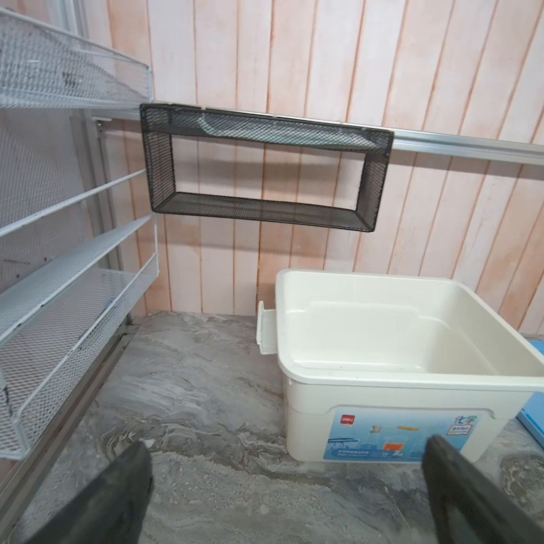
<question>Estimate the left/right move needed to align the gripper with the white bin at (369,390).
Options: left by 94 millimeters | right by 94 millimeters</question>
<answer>right by 94 millimeters</answer>
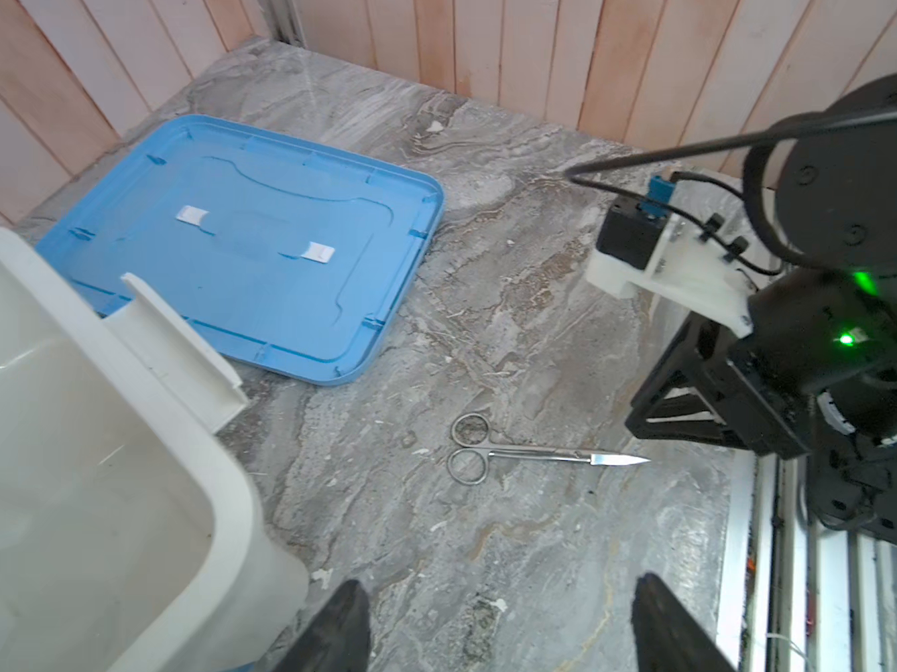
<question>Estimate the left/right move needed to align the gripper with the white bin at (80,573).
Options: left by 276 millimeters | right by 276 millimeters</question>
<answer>left by 276 millimeters</answer>
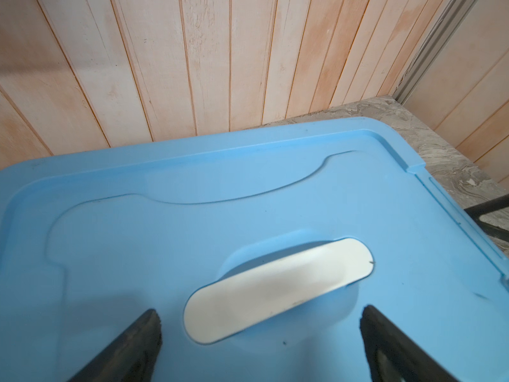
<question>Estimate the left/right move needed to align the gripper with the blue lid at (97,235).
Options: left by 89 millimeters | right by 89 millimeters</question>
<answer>left by 89 millimeters</answer>
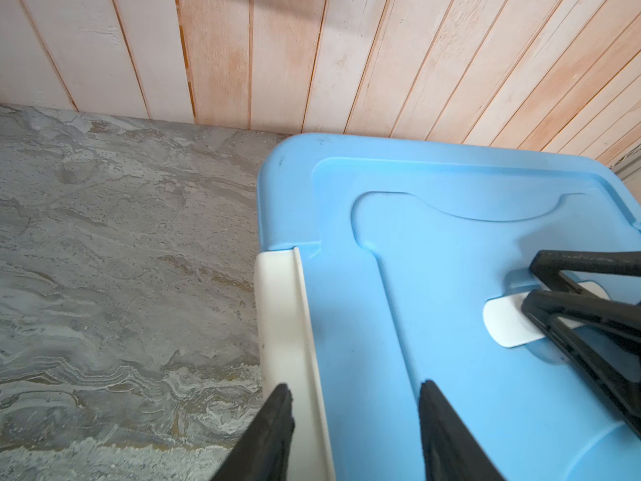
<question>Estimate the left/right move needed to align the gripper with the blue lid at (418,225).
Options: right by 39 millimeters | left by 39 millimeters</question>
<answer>right by 39 millimeters</answer>
